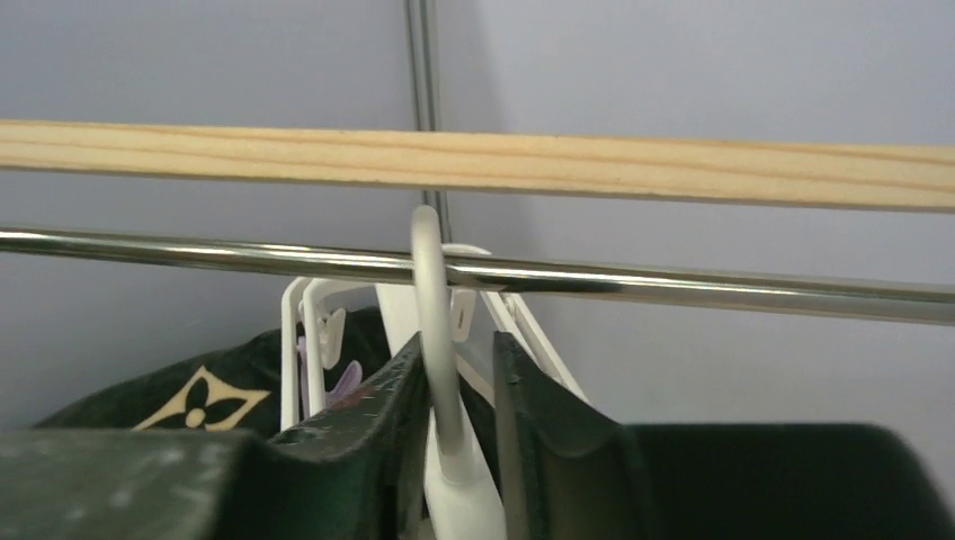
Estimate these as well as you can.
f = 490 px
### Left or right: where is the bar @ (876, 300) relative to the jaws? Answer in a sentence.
I'd say right.

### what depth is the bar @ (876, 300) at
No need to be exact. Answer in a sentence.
The bar @ (876, 300) sits about 113 mm away.

